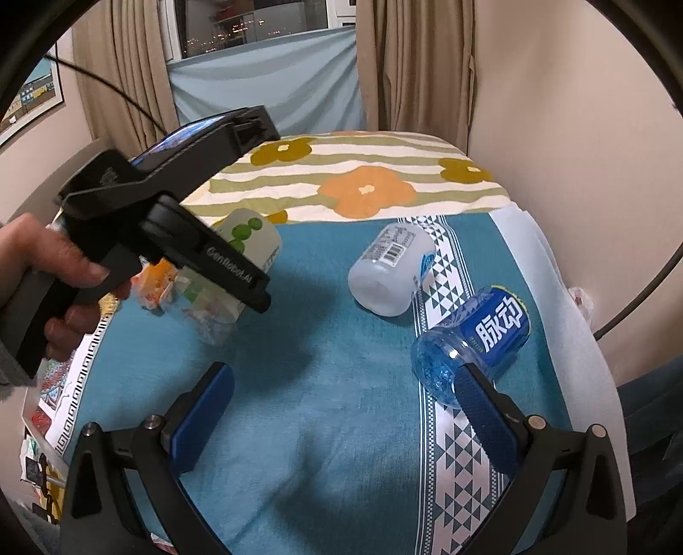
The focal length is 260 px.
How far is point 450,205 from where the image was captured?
63.2 cm

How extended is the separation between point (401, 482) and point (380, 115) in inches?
57.56

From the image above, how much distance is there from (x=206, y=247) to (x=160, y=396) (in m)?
0.18

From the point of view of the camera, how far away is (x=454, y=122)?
1062mm

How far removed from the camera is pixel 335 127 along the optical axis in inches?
50.24

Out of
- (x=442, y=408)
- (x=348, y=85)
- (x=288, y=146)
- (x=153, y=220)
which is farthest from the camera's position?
(x=348, y=85)

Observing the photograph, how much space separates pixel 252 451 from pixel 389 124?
146.7 cm

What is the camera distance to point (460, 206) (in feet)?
2.04

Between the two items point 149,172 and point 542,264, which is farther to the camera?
point 542,264

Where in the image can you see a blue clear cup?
(474, 342)

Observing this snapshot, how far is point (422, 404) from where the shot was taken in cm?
18.8

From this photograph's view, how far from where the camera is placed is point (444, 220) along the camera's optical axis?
34.1 centimetres

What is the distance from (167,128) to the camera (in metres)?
1.05

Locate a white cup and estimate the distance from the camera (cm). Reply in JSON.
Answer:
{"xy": [393, 273], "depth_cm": 20.3}

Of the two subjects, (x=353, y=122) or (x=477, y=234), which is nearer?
(x=477, y=234)

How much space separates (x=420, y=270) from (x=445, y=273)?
7.1 cm

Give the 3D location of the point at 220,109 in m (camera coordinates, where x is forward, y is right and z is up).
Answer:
(1.110, -0.691, 1.032)

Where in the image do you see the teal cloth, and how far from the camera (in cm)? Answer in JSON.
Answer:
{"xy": [325, 384], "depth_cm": 20.4}

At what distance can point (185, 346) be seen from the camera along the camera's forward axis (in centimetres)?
23.1

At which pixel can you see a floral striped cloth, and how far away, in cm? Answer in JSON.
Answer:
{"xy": [363, 179], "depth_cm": 75.5}

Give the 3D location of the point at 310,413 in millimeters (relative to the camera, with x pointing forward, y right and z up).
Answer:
(189, -25, -95)
